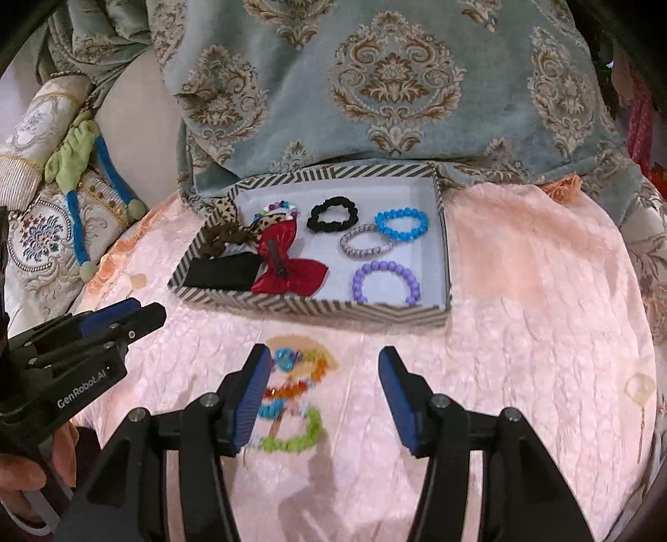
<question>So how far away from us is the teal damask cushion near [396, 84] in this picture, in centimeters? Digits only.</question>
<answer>28.1</answer>
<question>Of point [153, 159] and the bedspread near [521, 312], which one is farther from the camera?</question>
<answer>point [153, 159]</answer>
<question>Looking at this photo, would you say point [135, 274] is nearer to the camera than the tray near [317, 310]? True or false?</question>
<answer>False.</answer>
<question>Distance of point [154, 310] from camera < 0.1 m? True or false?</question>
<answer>False.</answer>
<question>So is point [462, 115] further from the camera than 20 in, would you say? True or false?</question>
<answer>False.</answer>
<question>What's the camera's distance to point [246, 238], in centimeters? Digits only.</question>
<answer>33.0</answer>
